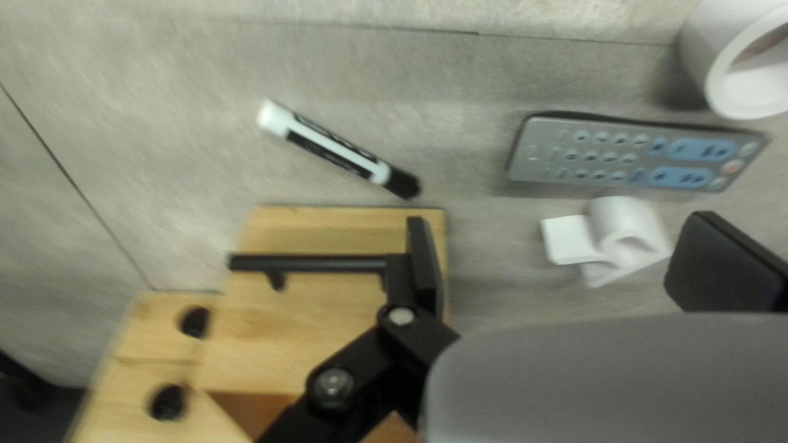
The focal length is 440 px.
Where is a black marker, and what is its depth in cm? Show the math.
Pixel: (280, 120)
Endpoints: (259, 110), (419, 190)
Span in pixels = √((419 − 259)² + (190 − 110)²) = 179 px
Real span ≈ 12.2 cm
Depth = focal length × real span ÷ span in pixels = 440 × 12.2 ÷ 179 = 30.0 cm
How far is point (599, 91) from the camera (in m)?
0.267
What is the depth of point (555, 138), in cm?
26.2
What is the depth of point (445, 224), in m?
0.368
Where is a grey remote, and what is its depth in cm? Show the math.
Pixel: (589, 151)
Endpoints: (516, 144), (750, 162)
Span in pixels = √((750 − 516)² + (162 − 144)²) = 235 px
Real span ≈ 15.0 cm
Depth = focal length × real span ÷ span in pixels = 440 × 15.0 ÷ 235 = 28.1 cm
